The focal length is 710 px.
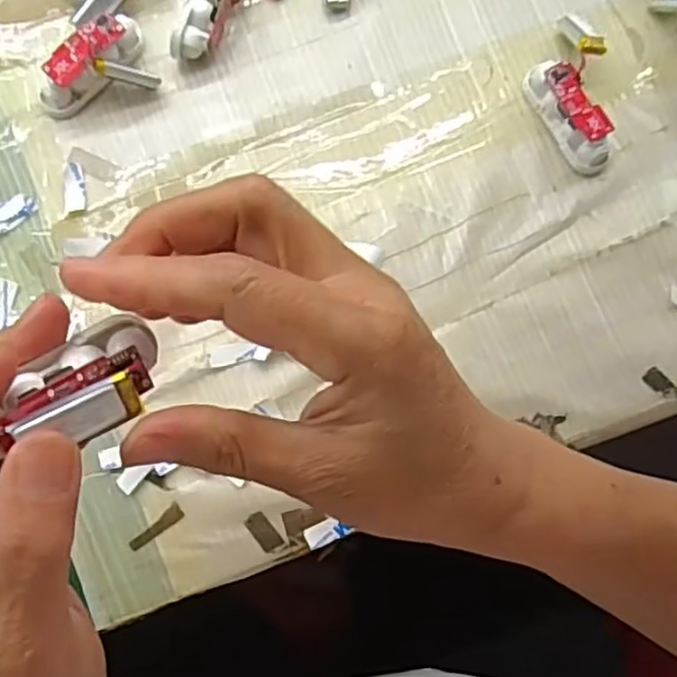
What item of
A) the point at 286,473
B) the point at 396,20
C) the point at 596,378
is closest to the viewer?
the point at 286,473

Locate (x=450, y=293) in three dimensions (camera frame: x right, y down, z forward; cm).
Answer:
(5.5, -2.0, 36.8)

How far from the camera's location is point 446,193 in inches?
15.09

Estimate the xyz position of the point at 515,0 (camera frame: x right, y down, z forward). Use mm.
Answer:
(93, -178, 416)

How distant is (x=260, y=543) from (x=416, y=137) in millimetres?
223

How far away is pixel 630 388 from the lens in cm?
36.3

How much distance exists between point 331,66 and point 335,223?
3.36 inches

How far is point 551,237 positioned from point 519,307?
0.042 metres

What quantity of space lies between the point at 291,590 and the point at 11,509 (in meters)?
0.456

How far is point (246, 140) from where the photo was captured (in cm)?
38.1

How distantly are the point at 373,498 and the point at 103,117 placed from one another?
0.269 m

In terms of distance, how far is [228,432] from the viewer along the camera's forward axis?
198 mm

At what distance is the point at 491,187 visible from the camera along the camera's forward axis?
1.264ft

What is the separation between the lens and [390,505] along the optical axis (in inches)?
8.29

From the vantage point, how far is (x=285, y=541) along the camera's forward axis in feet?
1.086

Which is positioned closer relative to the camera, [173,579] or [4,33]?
[173,579]

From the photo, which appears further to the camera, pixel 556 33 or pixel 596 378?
pixel 556 33

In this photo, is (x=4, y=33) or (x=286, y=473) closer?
(x=286, y=473)

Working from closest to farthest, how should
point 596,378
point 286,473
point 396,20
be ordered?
point 286,473 < point 596,378 < point 396,20

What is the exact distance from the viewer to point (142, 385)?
0.659 feet

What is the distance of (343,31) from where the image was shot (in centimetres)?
40.2

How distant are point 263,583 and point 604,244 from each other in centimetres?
38.6

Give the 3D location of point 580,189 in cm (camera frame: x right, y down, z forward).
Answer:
(12.3, -7.4, 39.0)
